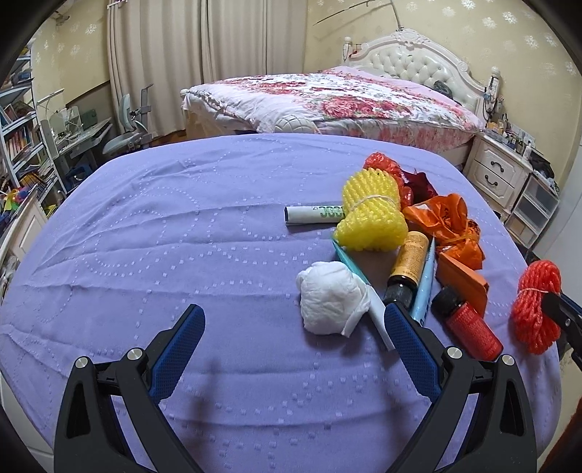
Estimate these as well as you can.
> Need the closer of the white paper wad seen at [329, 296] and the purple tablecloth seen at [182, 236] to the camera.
The white paper wad sits closer.
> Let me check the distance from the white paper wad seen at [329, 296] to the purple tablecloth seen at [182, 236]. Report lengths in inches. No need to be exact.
~6 in
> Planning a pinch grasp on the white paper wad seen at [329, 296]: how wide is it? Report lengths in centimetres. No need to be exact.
4 cm, roughly.
